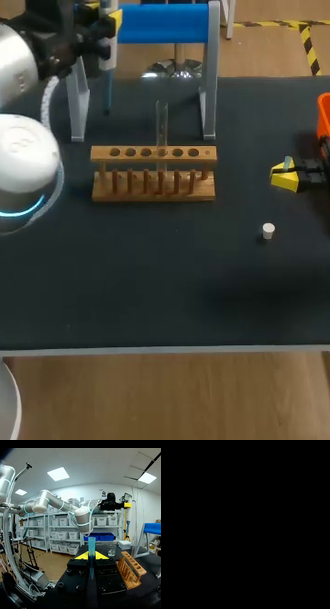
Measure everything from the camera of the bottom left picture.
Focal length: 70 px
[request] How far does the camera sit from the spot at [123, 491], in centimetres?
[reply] 211.3
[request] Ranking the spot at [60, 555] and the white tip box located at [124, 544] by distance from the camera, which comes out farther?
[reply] spot at [60, 555]
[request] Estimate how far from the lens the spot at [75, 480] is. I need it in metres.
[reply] 2.193
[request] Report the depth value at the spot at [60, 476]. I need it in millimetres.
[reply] 1861
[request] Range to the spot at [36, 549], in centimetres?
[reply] 253.4
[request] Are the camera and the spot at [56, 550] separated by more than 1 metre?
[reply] Yes
